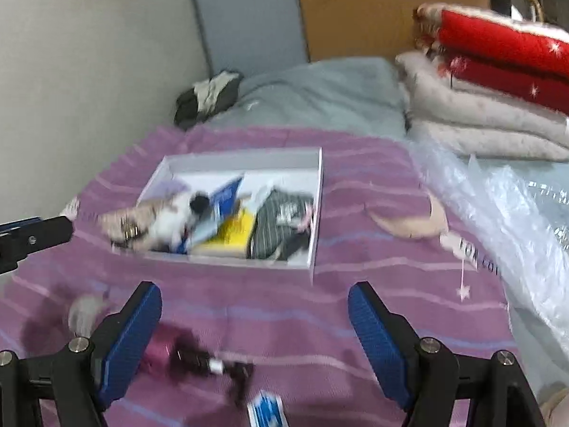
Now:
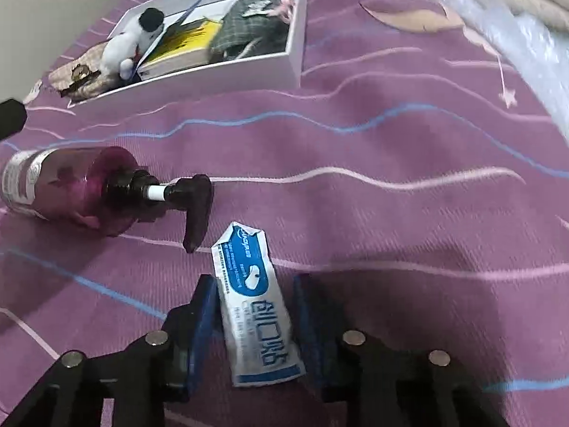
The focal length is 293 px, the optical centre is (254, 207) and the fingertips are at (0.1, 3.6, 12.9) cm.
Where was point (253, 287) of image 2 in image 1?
out of view
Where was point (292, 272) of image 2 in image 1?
[298, 418]
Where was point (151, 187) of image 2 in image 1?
[210, 361]
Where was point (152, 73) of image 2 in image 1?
[198, 253]
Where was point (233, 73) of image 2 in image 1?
[265, 272]
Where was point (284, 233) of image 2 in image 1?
[294, 398]
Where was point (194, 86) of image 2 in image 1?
[233, 273]
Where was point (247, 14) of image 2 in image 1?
[279, 220]
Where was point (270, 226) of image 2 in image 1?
[285, 393]
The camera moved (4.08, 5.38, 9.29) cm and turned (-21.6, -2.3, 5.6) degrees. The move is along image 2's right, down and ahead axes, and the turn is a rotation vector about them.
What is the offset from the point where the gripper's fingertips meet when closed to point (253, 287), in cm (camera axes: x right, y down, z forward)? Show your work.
Match in image 1: out of view, so can't triangulate
Depth by eye ≈ 11.3 cm
Right of the camera = (x - centre x) × depth / focal length = (253 - 254) × 11.3 / 293 = 0.0 cm
Down from the camera = (y - centre y) × depth / focal length = (287 - 207) × 11.3 / 293 = 3.1 cm
From the fingertips = (right, down, depth) - fingertips = (0.0, 3.1, 11.3) - (0.1, 3.6, 12.9) = (-0.1, -0.5, -1.6) cm
Between the fingers? yes
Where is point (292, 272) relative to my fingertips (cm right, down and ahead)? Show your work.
Match in image 1: (298, 418)
Lens distortion: too large to triangulate
Depth by eye ≈ 11.4 cm
Right of the camera = (x - centre x) × depth / focal length = (292 - 254) × 11.4 / 293 = 1.5 cm
Down from the camera = (y - centre y) × depth / focal length = (272 - 207) × 11.4 / 293 = 2.5 cm
From the fingertips = (right, down, depth) - fingertips = (1.5, 2.5, 11.4) - (0.1, 3.6, 12.9) = (1.4, -1.1, -1.5) cm
Between the fingers? maybe
